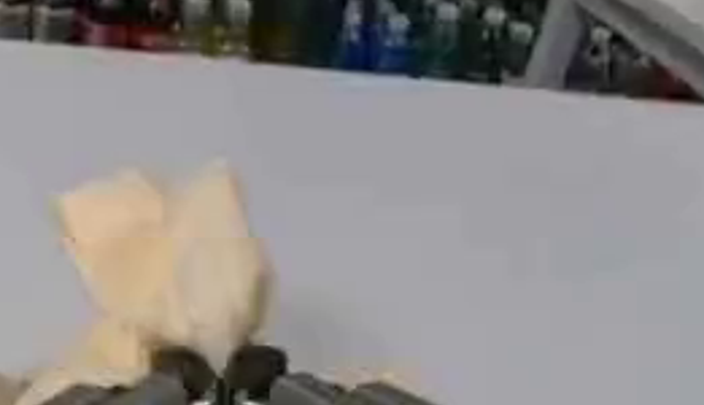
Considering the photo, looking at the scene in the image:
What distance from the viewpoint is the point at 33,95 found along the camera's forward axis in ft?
1.63

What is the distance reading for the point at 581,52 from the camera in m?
1.59

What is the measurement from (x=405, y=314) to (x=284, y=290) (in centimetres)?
5.4

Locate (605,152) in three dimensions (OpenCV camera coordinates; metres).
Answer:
(0.158, -0.033, 0.618)

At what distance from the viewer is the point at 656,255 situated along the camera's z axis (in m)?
0.52

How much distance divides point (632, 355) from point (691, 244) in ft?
0.43

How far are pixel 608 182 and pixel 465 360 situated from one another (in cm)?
22.7

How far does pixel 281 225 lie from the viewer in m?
0.45

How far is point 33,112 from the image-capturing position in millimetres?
481

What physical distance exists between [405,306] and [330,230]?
2.42 inches

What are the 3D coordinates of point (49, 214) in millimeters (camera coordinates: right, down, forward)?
(-142, 6, 402)

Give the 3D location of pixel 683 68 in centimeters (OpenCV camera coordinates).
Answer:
(34.9, -14.7, 105.0)

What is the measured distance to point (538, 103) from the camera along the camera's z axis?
0.67 meters

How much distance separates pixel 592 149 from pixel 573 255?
0.14 m

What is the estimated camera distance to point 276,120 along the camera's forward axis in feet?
1.79

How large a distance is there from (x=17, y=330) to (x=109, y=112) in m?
0.20

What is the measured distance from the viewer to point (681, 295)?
0.48m

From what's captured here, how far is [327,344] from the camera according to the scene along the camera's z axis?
37.6 centimetres
